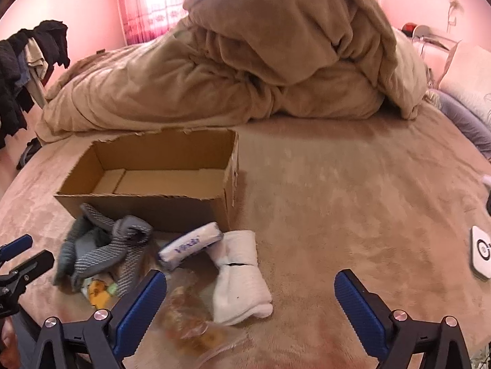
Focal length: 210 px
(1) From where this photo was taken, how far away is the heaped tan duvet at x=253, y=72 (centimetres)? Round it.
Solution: approx. 34 cm
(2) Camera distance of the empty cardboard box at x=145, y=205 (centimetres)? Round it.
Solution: approx. 20 cm
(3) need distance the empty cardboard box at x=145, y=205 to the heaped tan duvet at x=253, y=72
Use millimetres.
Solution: approx. 316 mm
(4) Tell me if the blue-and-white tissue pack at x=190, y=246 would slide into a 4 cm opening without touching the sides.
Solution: yes
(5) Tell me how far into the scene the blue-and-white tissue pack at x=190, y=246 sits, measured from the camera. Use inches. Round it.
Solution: approx. 6 in
